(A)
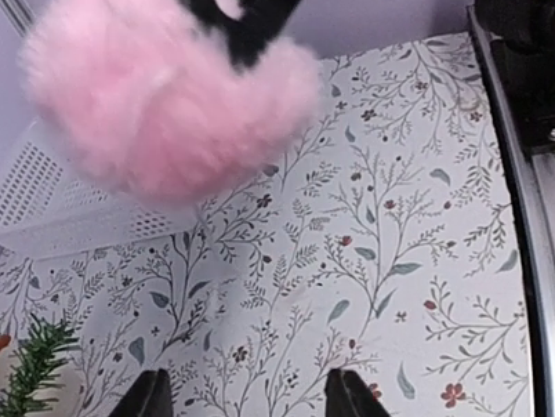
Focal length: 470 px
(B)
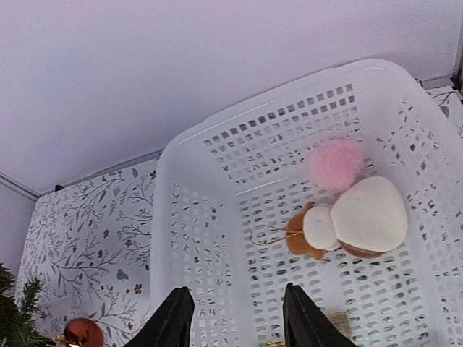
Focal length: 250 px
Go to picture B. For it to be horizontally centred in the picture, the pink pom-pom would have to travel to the left.
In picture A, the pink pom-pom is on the left.
